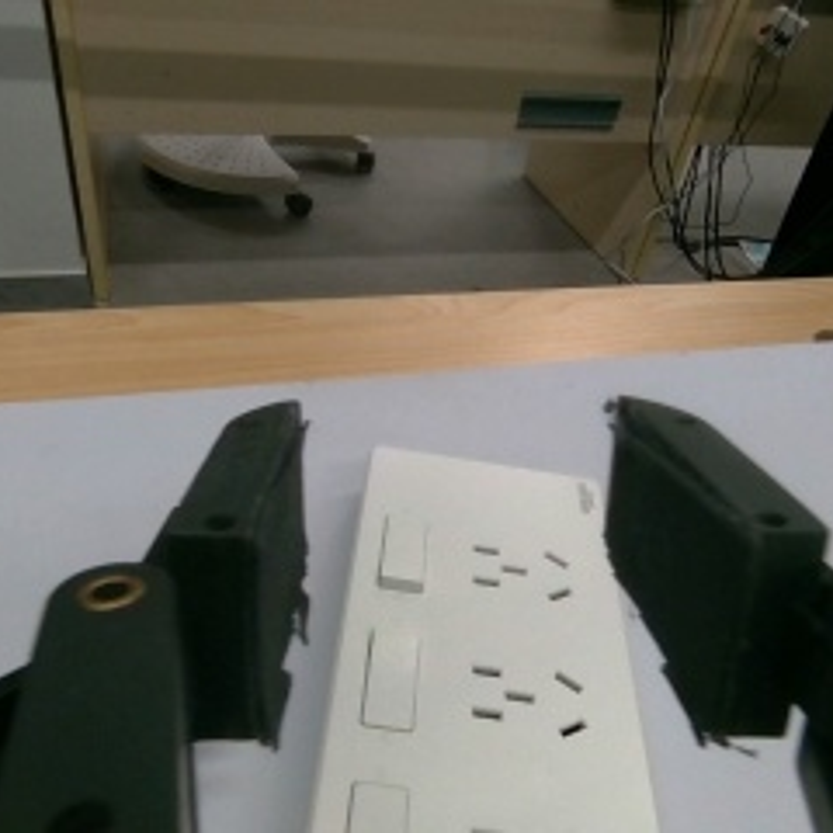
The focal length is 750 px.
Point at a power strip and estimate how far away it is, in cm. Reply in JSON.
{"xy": [484, 741], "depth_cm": 19.3}
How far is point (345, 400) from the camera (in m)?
0.328
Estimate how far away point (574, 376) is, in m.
0.363
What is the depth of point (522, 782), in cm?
18.6
